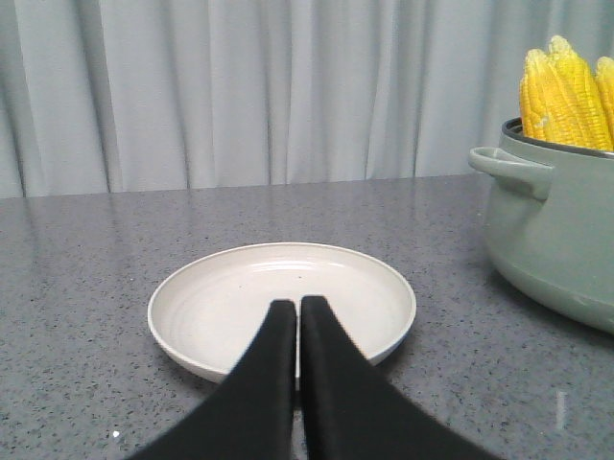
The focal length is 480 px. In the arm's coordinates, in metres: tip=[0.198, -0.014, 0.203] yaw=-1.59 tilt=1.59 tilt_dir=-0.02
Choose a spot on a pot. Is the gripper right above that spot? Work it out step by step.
Pot: at (549, 232)
Going straight down, the gripper lands: below the picture
Gap right in the picture ≈ 0.184 m
Gap up in the picture ≈ 0.210 m
Picture right, in the arm's axes = (cos(yaw), sin(yaw)) = (cos(-1.59), sin(-1.59)) = (-0.019, -1.000)
Picture up, in the arm's axes = (-sin(yaw), cos(yaw)) = (1.000, -0.019)
Move = gap right * picture right + gap up * picture up = 0.184 * (-0.019, -1.000) + 0.210 * (1.000, -0.019) = (0.207, -0.188) m
Goal = tip + move = (0.198, -0.014) + (0.207, -0.188) = (0.405, -0.202) m
Length of the move = sqrt(0.207^2 + (-0.188)^2) = 0.280 m
Lined up (within 0.02 m)? 0.280 >= 0.02, so no
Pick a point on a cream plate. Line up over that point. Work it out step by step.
Cream plate: at (207, 309)
Going straight down, the gripper lands: below the picture
Gap right in the picture ≈ -0.068 m
Gap up in the picture ≈ 0.232 m
Picture right, in the arm's axes = (cos(yaw), sin(yaw)) = (cos(-1.59), sin(-1.59)) = (-0.019, -1.000)
Picture up, in the arm's axes = (-sin(yaw), cos(yaw)) = (1.000, -0.019)
Move = gap right * picture right + gap up * picture up = -0.068 * (-0.019, -1.000) + 0.232 * (1.000, -0.019) = (0.233, 0.064) m
Goal = tip + move = (0.198, -0.014) + (0.233, 0.064) = (0.431, 0.050) m
Length of the move = sqrt(0.233^2 + 0.064^2) = 0.242 m
Lined up already (within 0.02 m)? 0.242 >= 0.02, so no
